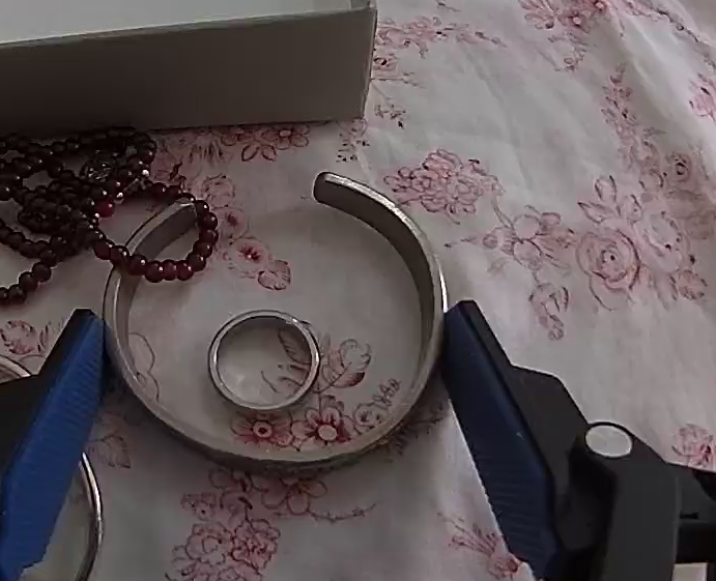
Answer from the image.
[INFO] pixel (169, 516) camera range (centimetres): 10.9
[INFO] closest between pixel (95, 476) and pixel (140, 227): pixel (95, 476)
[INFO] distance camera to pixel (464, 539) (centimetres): 11.1
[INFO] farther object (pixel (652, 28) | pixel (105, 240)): pixel (652, 28)
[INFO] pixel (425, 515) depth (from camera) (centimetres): 11.3
